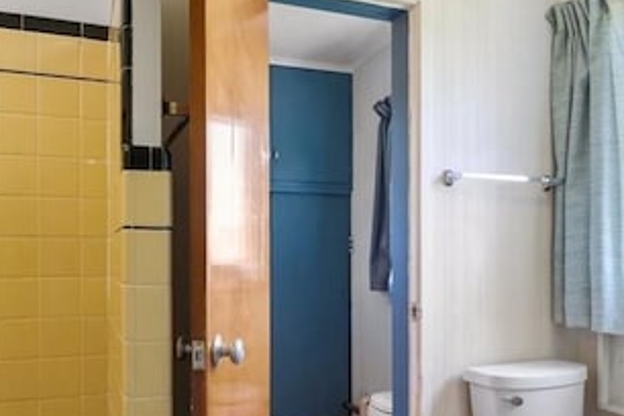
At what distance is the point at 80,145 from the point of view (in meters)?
1.40

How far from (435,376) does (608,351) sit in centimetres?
62

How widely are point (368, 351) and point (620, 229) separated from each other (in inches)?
73.6

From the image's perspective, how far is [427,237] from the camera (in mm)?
1841

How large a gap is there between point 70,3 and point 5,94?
1.03 feet

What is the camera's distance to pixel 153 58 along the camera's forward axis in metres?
1.01

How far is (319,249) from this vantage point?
3.50m

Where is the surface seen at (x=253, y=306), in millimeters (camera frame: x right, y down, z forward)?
(-152, 252, 1300)

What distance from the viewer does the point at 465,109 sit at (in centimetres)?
196

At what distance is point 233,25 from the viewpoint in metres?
1.19

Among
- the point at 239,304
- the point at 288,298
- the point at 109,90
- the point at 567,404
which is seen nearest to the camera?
the point at 239,304

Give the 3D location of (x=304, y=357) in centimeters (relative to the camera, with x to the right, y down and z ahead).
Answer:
(-6, 98, 337)

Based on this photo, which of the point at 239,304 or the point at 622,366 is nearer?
the point at 239,304

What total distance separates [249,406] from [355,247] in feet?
7.93

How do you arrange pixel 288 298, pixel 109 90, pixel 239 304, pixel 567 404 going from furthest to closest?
1. pixel 288 298
2. pixel 567 404
3. pixel 109 90
4. pixel 239 304

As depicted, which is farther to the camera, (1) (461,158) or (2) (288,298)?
(2) (288,298)

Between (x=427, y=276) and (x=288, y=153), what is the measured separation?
5.92ft

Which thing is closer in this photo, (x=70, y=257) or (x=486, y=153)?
(x=70, y=257)

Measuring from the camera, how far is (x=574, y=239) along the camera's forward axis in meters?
1.96

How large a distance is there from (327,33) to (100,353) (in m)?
2.35

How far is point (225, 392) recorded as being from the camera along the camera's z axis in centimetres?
103

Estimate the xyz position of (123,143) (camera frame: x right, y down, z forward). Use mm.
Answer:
(-361, -118, 979)

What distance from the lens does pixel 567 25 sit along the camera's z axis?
2.06m
